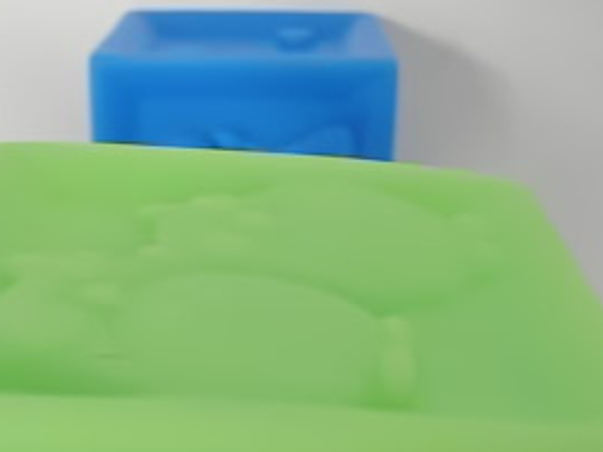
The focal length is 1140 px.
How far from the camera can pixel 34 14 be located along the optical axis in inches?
9.46

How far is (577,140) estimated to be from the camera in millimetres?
252

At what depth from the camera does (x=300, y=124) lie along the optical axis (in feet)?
0.654

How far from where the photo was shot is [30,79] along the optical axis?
244 mm

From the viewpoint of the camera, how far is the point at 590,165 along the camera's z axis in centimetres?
25.3

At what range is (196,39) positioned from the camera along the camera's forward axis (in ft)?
0.739

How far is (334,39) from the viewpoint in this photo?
226 mm
